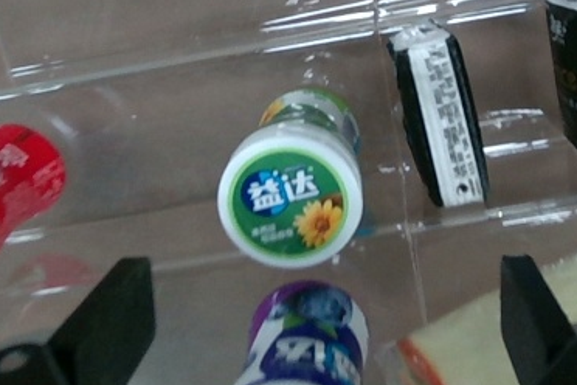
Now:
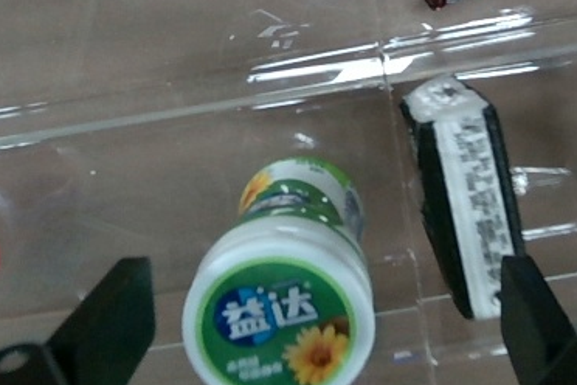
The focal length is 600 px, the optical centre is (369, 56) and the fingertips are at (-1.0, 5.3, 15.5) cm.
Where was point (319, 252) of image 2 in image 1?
[319, 146]
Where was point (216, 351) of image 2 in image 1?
[243, 220]
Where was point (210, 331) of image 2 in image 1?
[238, 204]
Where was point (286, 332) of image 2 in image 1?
[295, 205]
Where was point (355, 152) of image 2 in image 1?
[353, 86]
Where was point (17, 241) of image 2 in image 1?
[81, 162]
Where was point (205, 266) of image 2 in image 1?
[234, 156]
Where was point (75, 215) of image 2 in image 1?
[126, 139]
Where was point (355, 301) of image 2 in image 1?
[347, 183]
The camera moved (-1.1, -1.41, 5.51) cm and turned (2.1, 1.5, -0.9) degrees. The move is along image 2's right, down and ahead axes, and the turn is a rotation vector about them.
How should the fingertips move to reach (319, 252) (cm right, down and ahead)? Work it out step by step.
Match in image 1: (319, 146)
Lens distortion: small
Corrected for the turn = (319, 146) rotated by (-2.1, -1.5, 0.9) degrees = (301, 168)
Parallax in y = 168 - 252 = -84 px
Pixels from centre = 168 - 56 = 112 px
Depth = (focal length × move down - pixels from centre × move ahead) / parallax = (600 × (-1.41) - 112 × 5.51) / (-84) = (-846 - 617.12) / (-84) = -1463.12 / (-84) = 17.4 cm
Right of the camera = (x - centre x) × depth / focal length = (319 - 369) × 17.4 / 600 = -1.4 cm
Down from the camera = (y - centre y) × depth / focal length = (252 - 56) × 17.4 / 600 = 5.7 cm
From the fingertips = (right, down, depth) - fingertips = (-1.4, 5.7, 17.4) - (-1.0, 5.3, 15.5) = (-0.4, 0.4, 1.9) cm
If I closed now, would that point be between the fingertips? no
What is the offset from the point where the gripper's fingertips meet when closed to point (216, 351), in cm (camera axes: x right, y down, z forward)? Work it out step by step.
Match in image 1: (243, 220)
Lens distortion: small
Corrected for the turn = (243, 220) rotated by (-2.1, -1.5, 0.9) degrees = (222, 243)
Parallax in y = 243 - 351 = -108 px
Pixels from centre = 243 - 56 = 187 px
Depth = (focal length × move down - pixels from centre × move ahead) / parallax = (600 × (-1.41) - 187 × 5.51) / (-108) = (-846 - 1030.37) / (-108) = -1876.37 / (-108) = 17.4 cm
Right of the camera = (x - centre x) × depth / focal length = (216 - 369) × 17.4 / 600 = -4.4 cm
Down from the camera = (y - centre y) × depth / focal length = (351 - 56) × 17.4 / 600 = 8.6 cm
From the fingertips = (right, down, depth) - fingertips = (-4.4, 8.6, 17.4) - (-1.0, 5.3, 15.5) = (-3.4, 3.3, 1.9) cm
If I closed now, would that point be between the fingertips? no
